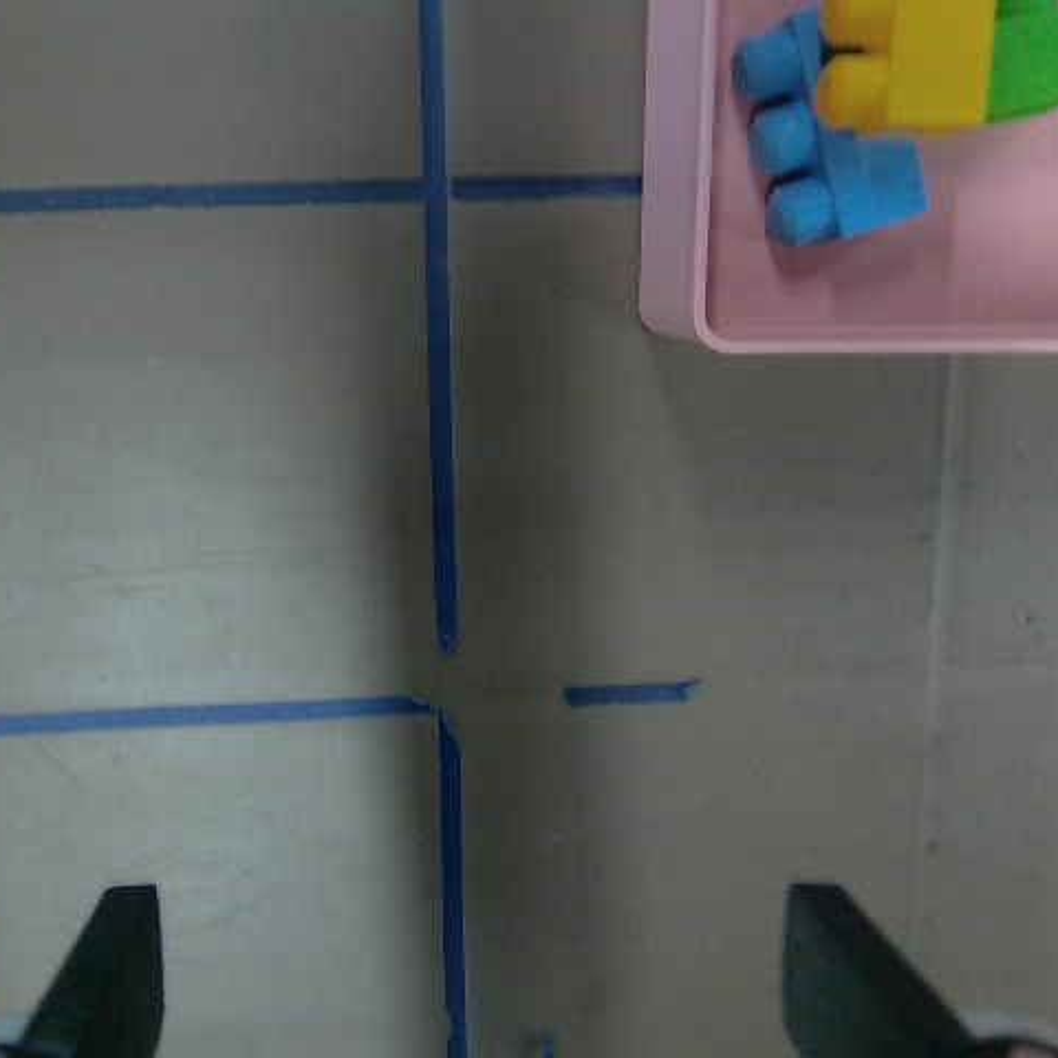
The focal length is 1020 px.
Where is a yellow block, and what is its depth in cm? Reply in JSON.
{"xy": [915, 76], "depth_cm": 39.6}
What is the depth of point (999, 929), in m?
0.528
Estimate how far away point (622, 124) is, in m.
0.444
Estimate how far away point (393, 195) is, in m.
0.444
